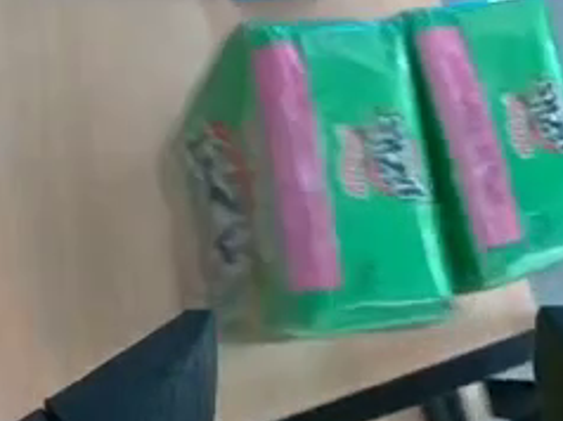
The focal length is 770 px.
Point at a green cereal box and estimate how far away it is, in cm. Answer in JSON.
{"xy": [301, 126], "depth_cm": 16.7}
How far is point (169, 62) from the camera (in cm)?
28.9
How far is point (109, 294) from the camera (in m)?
0.266
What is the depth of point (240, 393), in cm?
27.0
